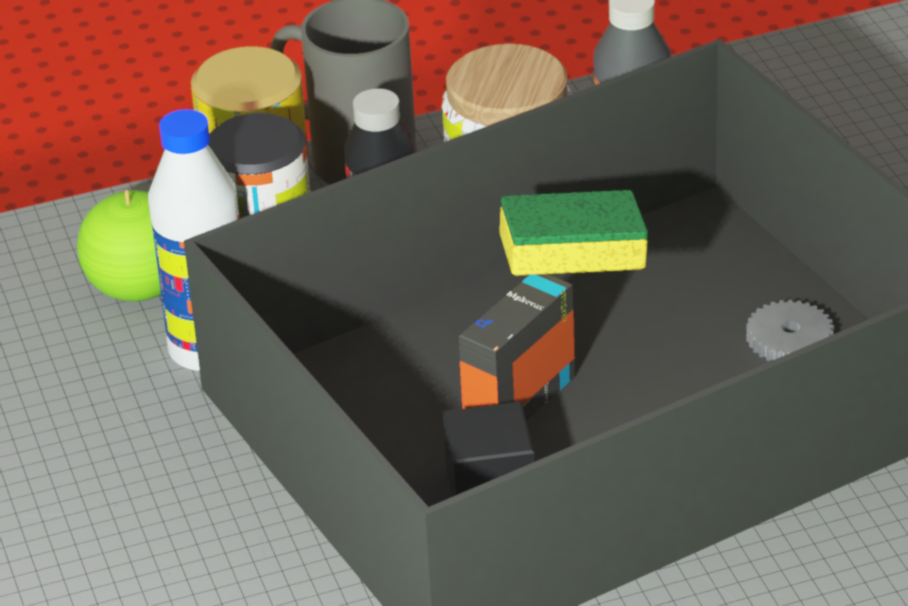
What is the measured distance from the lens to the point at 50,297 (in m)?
2.041

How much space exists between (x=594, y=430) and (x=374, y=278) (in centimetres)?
18.5

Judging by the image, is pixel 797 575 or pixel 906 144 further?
pixel 906 144

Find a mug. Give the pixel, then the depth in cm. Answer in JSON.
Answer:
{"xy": [349, 68], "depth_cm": 205.7}

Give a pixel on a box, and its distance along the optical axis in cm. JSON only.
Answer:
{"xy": [520, 347], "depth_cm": 187.4}

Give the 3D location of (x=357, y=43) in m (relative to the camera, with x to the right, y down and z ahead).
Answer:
(-0.068, -0.181, 2.128)

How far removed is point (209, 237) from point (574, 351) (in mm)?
253

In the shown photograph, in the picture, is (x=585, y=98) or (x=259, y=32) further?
(x=259, y=32)

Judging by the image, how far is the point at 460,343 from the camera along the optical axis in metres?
1.868

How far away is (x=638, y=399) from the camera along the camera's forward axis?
1.928m

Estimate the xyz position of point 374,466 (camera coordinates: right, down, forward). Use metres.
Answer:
(-0.045, 0.092, 1.723)

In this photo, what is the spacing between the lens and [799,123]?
77.57 inches

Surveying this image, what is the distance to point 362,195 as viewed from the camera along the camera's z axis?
76.22 inches

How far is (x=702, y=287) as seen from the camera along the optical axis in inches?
79.30

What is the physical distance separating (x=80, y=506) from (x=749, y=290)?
1.524ft

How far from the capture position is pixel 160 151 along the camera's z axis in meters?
3.284

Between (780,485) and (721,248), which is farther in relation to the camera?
(721,248)

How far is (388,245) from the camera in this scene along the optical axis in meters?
1.971

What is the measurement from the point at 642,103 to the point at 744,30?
55.96 inches
